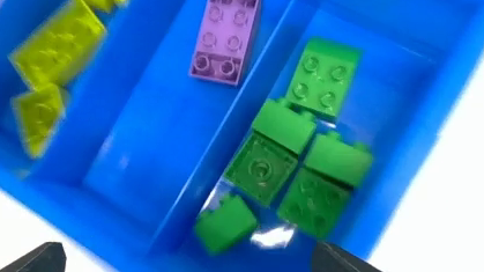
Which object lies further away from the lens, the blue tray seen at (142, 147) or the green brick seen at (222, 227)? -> the blue tray
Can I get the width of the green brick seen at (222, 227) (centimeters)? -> around 2.1 centimeters
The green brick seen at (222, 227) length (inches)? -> around 1.3 inches
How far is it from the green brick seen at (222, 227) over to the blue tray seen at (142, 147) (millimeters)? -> around 86 millimeters
